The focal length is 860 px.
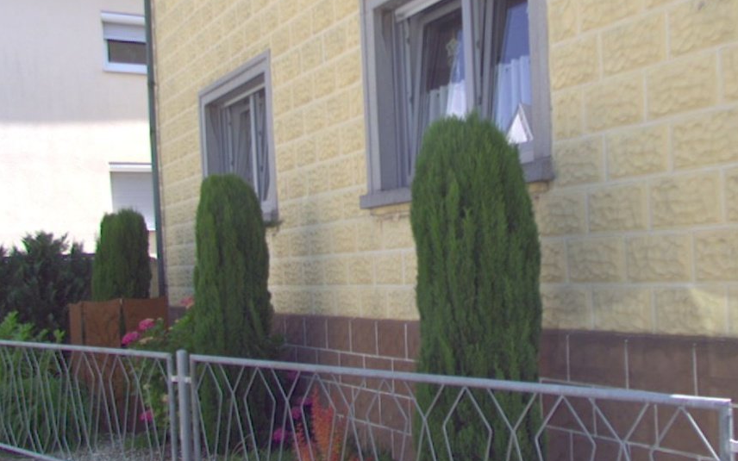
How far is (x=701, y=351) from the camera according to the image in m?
3.56

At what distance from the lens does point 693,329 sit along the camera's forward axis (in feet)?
12.0

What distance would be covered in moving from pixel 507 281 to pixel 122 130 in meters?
11.8

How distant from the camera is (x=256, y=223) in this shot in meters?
6.38

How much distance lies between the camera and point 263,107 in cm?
848

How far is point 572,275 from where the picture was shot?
4237 mm

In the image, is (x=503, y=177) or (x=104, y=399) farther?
(x=104, y=399)

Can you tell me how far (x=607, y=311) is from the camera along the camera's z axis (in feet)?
13.4

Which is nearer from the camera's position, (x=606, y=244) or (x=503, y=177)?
(x=503, y=177)

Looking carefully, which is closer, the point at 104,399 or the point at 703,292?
the point at 703,292

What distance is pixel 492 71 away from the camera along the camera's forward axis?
5.32 metres

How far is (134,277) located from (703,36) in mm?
6613

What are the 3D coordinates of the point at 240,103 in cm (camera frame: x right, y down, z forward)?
(-136, -129, 919)

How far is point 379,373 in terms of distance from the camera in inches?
230

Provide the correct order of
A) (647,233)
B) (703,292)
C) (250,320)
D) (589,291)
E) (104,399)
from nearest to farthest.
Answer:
(703,292) < (647,233) < (589,291) < (250,320) < (104,399)

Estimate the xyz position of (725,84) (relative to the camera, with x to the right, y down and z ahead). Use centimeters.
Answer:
(144, -57, 351)

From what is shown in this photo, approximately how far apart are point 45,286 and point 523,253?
714 centimetres

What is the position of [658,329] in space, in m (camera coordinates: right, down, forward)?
(1.29, 0.43, 3.80)

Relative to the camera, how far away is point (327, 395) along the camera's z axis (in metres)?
6.55

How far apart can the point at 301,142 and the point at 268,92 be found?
2.47 feet

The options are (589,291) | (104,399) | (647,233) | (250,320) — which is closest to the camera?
(647,233)

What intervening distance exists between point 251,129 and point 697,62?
6.16 m

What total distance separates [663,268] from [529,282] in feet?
1.98
